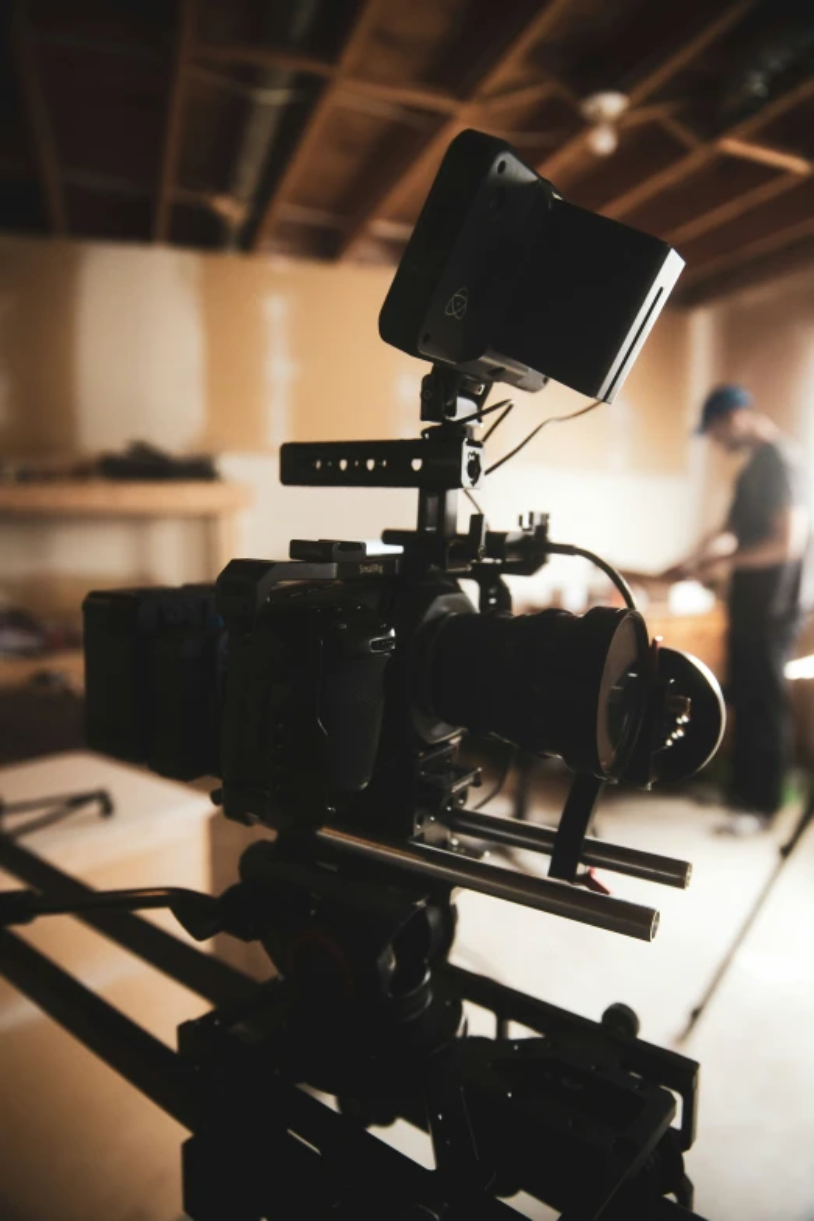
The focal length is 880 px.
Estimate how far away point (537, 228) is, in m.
0.49
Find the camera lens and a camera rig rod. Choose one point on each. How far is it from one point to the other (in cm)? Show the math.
Camera lens: pixel (546, 682), depth ~ 47.2 cm
Camera rig rod: pixel (498, 883), depth ~ 45.6 cm
Difference in the image plane ~ 10.7 cm
Depth difference = 47.2 - 45.6 = 1.6 cm
Total distance = sqrt(difference in the image plane**2 + depth difference**2) = sqrt(10.7**2 + 1.6**2) = 10.8 cm
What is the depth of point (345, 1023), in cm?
51.5
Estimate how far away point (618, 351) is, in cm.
49.2
